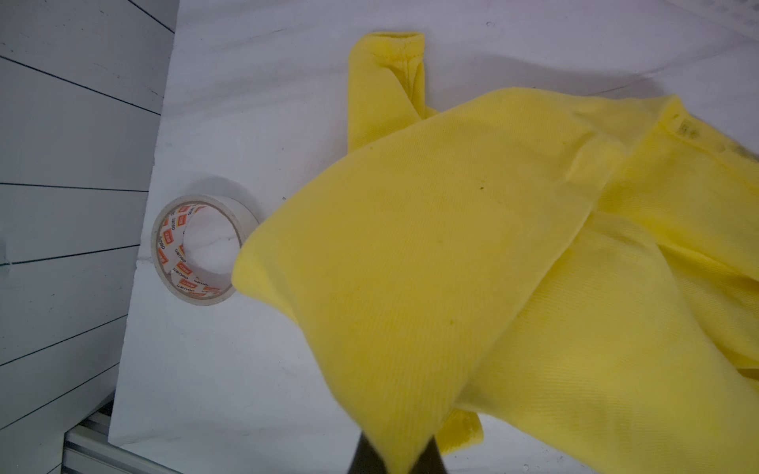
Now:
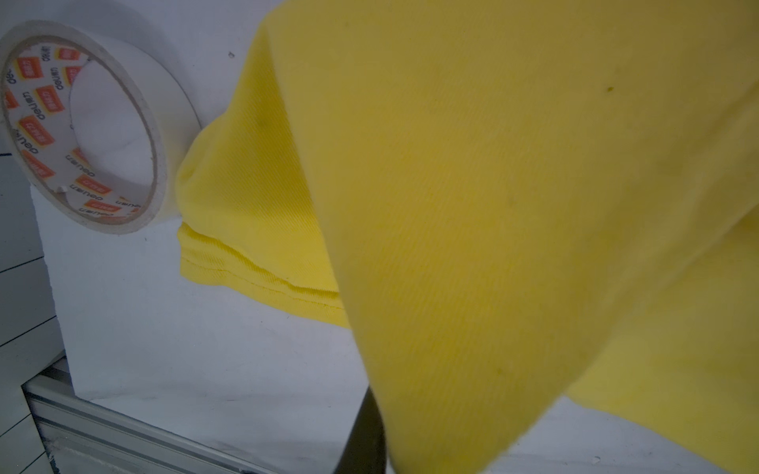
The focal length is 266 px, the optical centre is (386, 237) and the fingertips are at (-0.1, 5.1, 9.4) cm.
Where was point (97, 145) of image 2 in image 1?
[191, 243]
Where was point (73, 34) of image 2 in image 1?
[201, 197]
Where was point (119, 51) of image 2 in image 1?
[222, 200]
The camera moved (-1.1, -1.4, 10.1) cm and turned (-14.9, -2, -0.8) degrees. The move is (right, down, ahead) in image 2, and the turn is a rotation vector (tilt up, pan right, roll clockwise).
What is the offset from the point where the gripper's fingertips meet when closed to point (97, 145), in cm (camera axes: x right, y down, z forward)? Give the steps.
In image 1: (191, 243)
Lens distortion: small
With the camera's turn undone = (191, 243) rotated by (14.9, 2, 0.8) degrees = (200, 171)
Parallax in x = 200 - 97 = 103 px
Pixels from centre = 200 - 386 = -186 px
Depth = (focal length * move right - pixels from centre * move ahead) / parallax = (266 * (-1.1) - (-186) * 10.1) / 103 = (-292.6 - (-1878.6)) / 103 = 1586 / 103 = 15.4 cm
Right of the camera ~ -16.8 cm
Down from the camera ~ -5.0 cm
Offset = (right, down, depth) - fingertips = (-16.8, -5.0, 15.4) - (-0.1, 5.1, 9.4) = (-16.7, -10.1, 6.0) cm
Is that point where the fingertips would close? no
